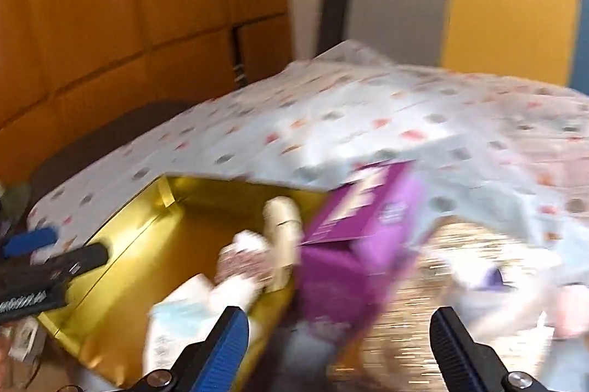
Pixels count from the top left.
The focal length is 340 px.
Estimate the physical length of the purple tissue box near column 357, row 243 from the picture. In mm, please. I'd put the purple tissue box near column 357, row 243 at 150 mm.
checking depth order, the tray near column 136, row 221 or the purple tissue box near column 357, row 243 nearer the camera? The purple tissue box is closer to the camera.
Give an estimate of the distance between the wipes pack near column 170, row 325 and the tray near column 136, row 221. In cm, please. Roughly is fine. My estimate is 24 cm.
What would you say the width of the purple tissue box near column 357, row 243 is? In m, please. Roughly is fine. Maybe 0.07 m.
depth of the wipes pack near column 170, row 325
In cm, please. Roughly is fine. Around 23 cm.
